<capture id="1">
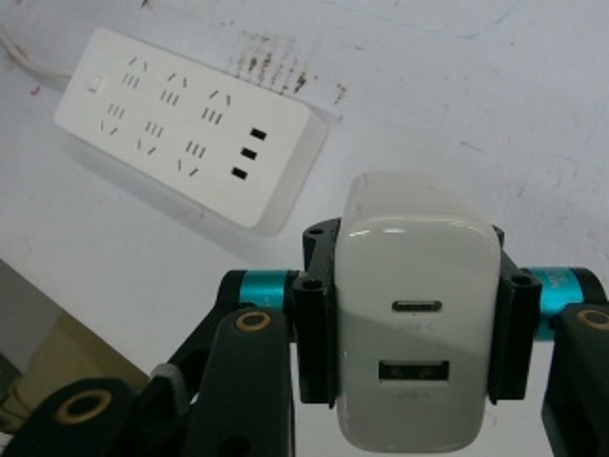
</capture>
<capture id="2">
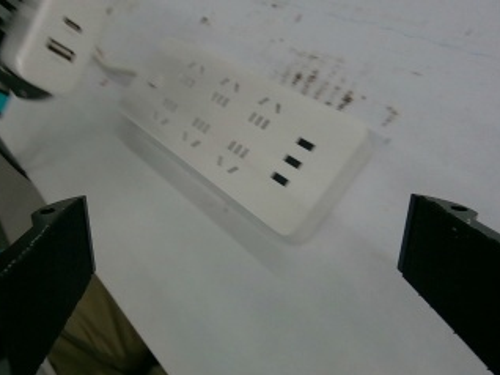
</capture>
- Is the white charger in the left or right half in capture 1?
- right
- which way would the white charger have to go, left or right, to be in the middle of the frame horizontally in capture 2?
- right
